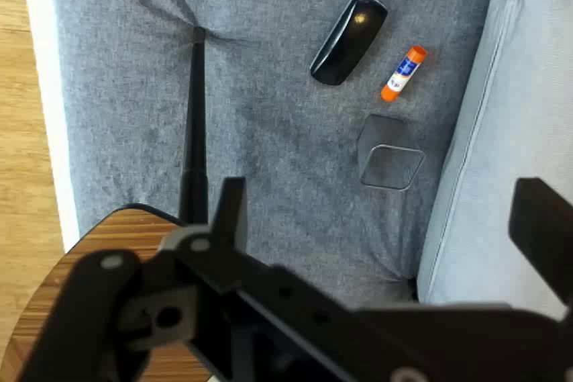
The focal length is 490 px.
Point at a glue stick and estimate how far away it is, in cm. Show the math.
Pixel: (403, 72)
Edge pixels: (384, 100), (422, 47)
Size in pixels = sqrt((422 - 384)**2 + (100 - 47)**2) = 65 px
Real size ~ 10.7 cm
Depth = focal length * real size / size in pixels = 490 * 10.7 / 65 = 80.7 cm
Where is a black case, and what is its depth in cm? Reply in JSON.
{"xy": [350, 39], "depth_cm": 76.4}
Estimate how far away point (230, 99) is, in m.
0.838
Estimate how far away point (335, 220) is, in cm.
98.1
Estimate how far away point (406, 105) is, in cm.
86.2
